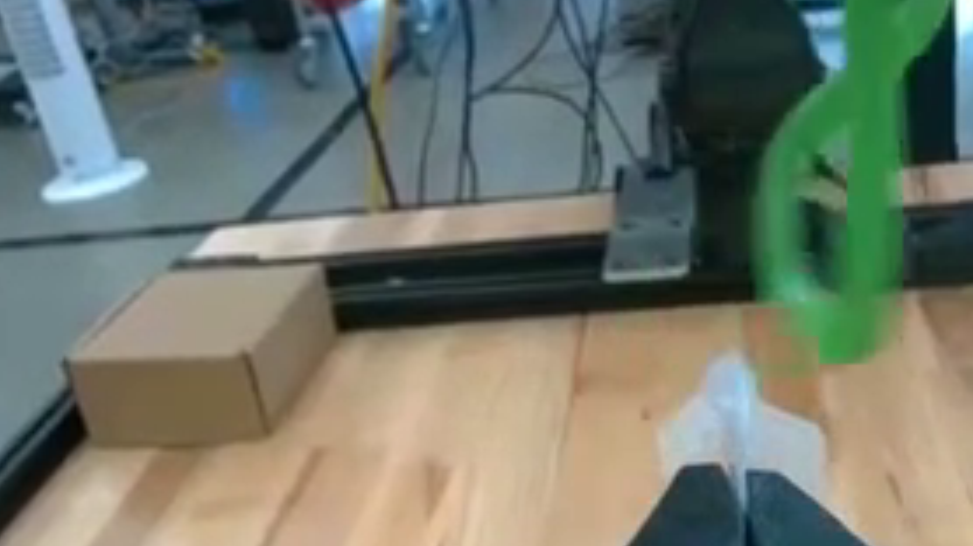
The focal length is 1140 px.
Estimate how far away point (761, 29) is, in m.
0.57
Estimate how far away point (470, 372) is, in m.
0.63
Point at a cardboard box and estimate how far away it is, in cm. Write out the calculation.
Position in the image: (190, 369)
Edge pixels: (67, 363), (323, 353)
Apparent size = sqrt((323 - 67)^2 + (363 - 353)^2) = 256 px
Actual size: about 12.9 cm
Distance = focal length * actual size / apparent size = 1140 * 12.9 / 256 = 57.4 cm
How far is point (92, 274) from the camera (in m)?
2.74
